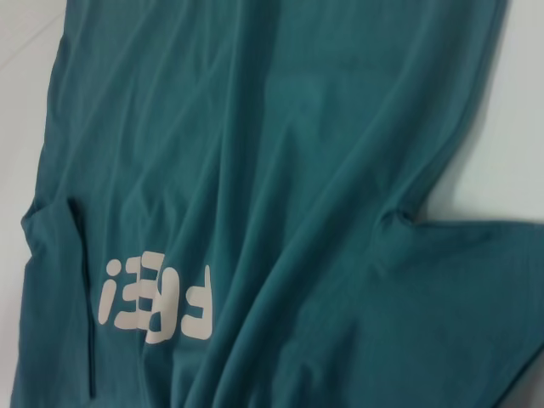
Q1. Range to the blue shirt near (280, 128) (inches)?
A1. Depth: 11.7 in.

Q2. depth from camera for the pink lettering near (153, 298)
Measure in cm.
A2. That's 36.0 cm.

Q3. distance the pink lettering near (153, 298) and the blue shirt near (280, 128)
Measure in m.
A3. Looks like 0.154 m.

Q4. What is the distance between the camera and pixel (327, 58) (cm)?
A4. The camera is 28.5 cm from pixel (327, 58).

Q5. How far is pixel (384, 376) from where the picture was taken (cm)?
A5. The camera is 22.8 cm from pixel (384, 376).

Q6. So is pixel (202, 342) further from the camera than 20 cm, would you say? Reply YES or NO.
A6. YES.

